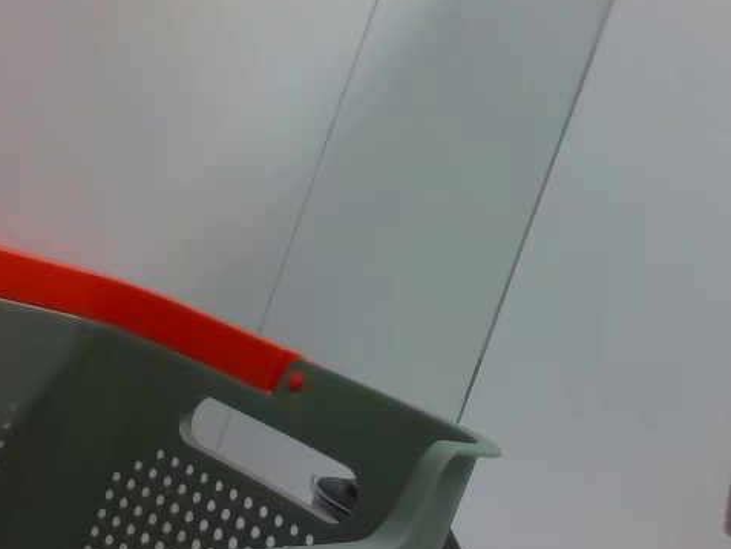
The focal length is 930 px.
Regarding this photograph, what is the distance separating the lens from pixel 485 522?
37.06 inches

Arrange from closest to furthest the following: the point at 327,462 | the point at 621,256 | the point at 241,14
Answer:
the point at 241,14
the point at 327,462
the point at 621,256

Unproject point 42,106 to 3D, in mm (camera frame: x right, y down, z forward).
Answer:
(-157, -81, 455)

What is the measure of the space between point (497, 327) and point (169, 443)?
1.771ft

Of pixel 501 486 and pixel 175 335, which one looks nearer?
pixel 175 335

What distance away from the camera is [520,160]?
0.881 m

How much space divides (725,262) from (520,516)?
1.023 feet

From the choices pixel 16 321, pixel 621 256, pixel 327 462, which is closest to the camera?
pixel 16 321

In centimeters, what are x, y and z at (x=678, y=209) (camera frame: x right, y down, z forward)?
(29.4, -6.1, 88.9)

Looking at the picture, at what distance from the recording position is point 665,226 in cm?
89.3

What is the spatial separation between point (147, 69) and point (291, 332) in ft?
0.775

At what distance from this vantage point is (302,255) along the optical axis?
0.654m

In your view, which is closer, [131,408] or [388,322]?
[131,408]

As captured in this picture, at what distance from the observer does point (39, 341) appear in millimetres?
465

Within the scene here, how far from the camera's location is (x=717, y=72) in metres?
0.885

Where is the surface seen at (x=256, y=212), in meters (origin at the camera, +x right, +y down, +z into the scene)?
(-0.070, -0.040, 0.602)

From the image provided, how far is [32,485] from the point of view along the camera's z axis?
47.0 cm

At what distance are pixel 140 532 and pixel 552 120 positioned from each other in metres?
0.603

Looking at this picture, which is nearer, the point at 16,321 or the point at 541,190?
the point at 16,321

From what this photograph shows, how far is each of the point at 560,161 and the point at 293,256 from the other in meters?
0.399

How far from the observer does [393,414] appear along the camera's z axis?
410 millimetres

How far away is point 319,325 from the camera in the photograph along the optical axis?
27.35 inches

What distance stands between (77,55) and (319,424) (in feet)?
0.709
